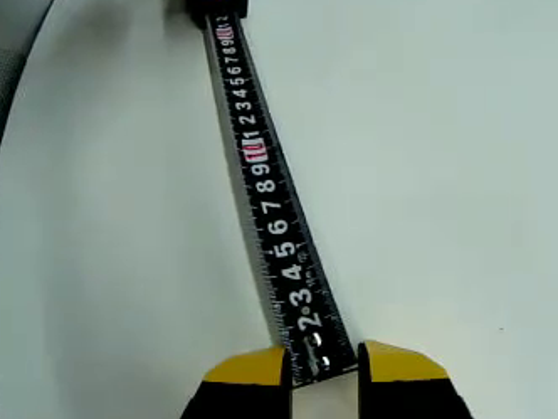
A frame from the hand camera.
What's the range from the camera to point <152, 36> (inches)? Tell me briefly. Point <152, 36> sits about 9.1 inches away.
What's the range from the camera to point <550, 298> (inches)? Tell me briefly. Point <550, 298> sits about 4.8 inches away.
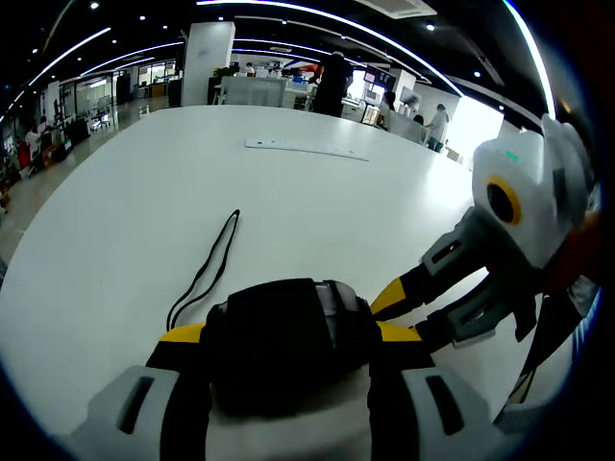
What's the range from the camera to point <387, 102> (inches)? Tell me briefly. Point <387, 102> sits about 96.3 inches away.
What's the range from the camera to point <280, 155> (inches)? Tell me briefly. Point <280, 155> sits about 14.7 inches away.
